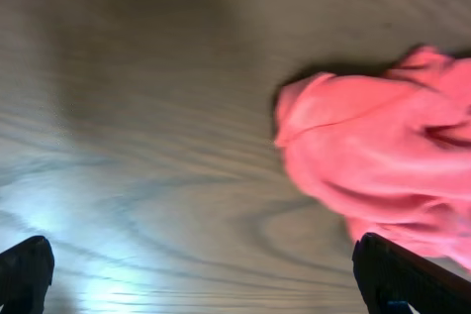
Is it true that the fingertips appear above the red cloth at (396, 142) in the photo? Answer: No.
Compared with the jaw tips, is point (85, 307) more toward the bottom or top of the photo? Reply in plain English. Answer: Point (85, 307) is closer to the bottom edge than the jaw tips.
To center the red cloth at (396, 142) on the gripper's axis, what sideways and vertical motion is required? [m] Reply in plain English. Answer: It's 0.168 metres to the right and 0.054 metres down.
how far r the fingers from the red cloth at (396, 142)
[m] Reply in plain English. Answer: Distance from the fingertips to the red cloth: 0.252 metres.
